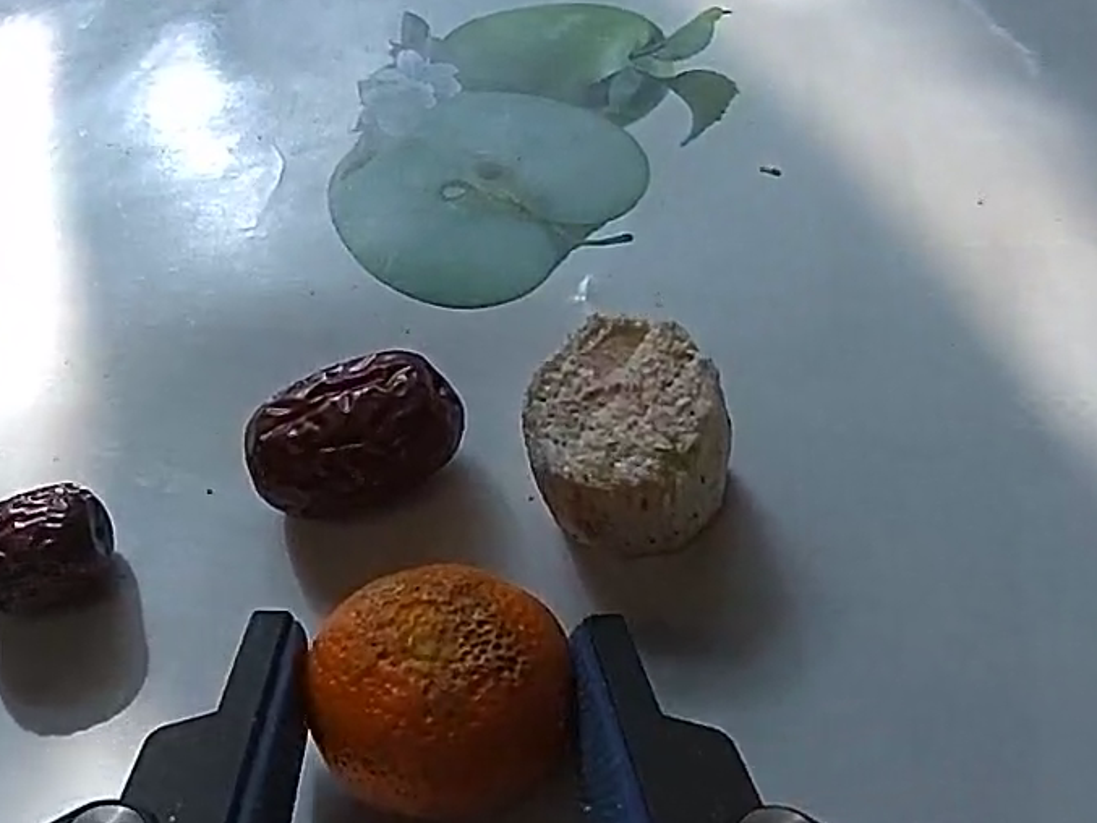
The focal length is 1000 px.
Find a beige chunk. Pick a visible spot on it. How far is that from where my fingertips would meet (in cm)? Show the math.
Where the fingertips would meet: at (436, 657), depth ≈ 12.9 cm
Beige chunk: at (626, 415), depth ≈ 12.6 cm
Forward = object depth − fingertip depth = 12.6 − 12.9 = -0.3 cm
Right of the fingertips ≈ 2.4 cm
Down from the fingertips ≈ -3.2 cm
Total distance = √(forward² + right² + down²) = √((-0.3)² + 2.4² + (-3.2)²) = 4.0 cm
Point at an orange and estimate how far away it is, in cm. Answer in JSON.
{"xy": [438, 671], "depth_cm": 10.6}
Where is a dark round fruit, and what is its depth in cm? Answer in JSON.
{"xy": [33, 548], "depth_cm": 13.7}
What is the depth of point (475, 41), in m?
0.212
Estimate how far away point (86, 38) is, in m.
0.250
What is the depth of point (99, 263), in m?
0.193
